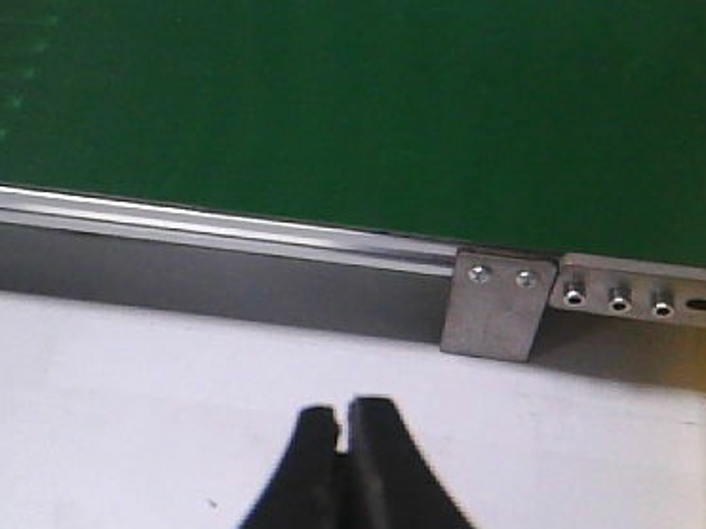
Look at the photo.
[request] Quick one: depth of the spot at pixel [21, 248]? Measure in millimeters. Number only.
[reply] 339
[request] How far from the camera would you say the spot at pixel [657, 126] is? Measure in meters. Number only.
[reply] 0.328
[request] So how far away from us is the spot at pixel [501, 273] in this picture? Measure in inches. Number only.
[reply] 12.0
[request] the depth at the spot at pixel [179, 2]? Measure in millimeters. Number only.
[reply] 362
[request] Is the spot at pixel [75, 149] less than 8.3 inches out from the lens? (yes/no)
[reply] no
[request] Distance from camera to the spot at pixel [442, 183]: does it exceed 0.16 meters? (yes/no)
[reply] yes
